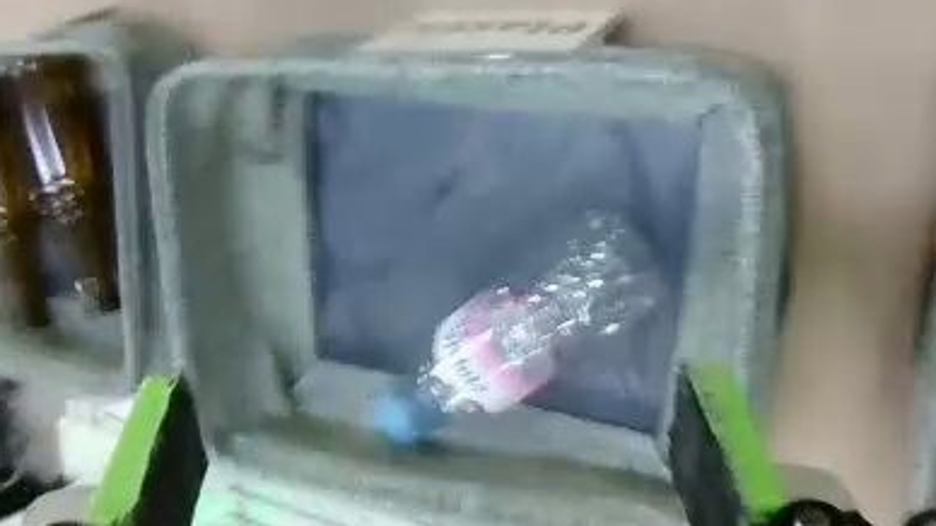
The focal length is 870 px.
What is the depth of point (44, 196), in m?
0.583
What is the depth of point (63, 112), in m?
0.560
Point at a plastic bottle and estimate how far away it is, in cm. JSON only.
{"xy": [512, 336], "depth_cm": 42.2}
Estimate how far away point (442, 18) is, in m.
0.451
